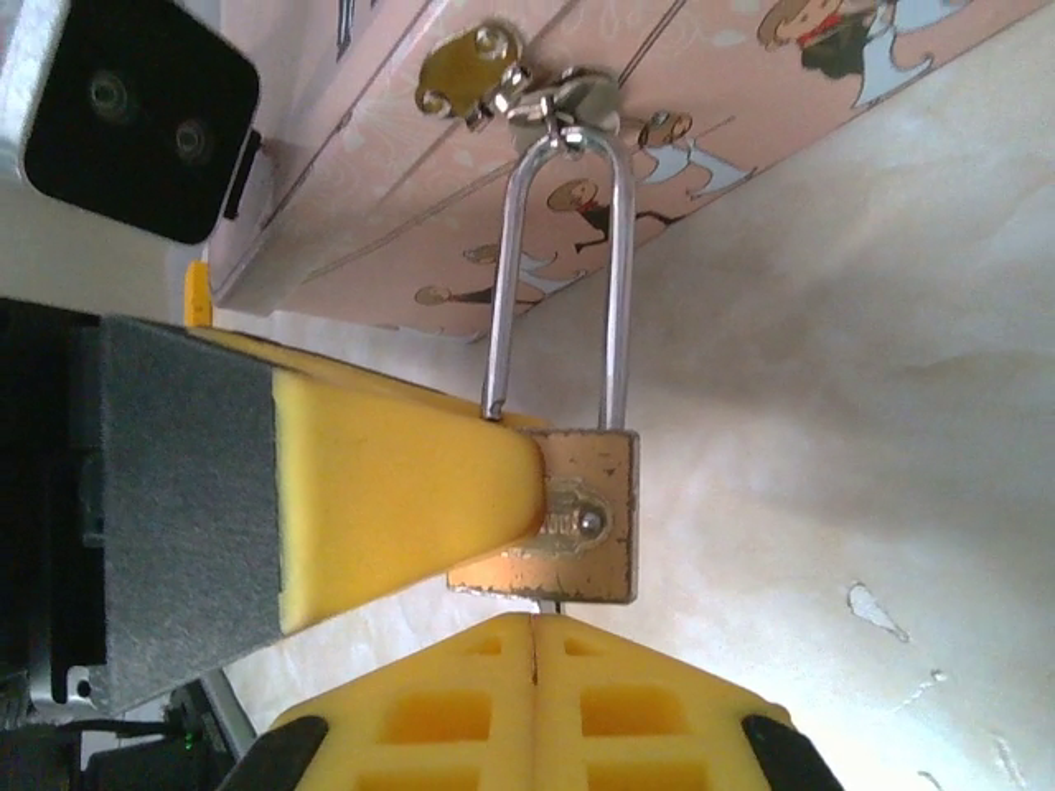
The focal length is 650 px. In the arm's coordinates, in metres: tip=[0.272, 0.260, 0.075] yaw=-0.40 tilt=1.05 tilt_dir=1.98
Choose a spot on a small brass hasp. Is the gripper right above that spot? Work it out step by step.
Small brass hasp: at (497, 79)
Where the gripper would land: (778, 610)
Offset right in the image ~ 0.001 m
Offset up in the image ~ 0.087 m
Image right, in the arm's axes = (cos(yaw), sin(yaw)) = (cos(-0.40), sin(-0.40)) = (0.921, -0.389)
Image up, in the arm's axes = (-sin(yaw), cos(yaw)) = (0.389, 0.921)
Move = offset right * image right + offset up * image up = 0.001 * (0.921, -0.389) + 0.087 * (0.389, 0.921) = (0.035, 0.080) m
Goal = tip + move = (0.272, 0.260) + (0.035, 0.080) = (0.307, 0.340) m
Distance to move = sqrt(0.035**2 + 0.080**2) = 0.087 m
Lined up (within 0.02 m)? 0.087 >= 0.02, so no
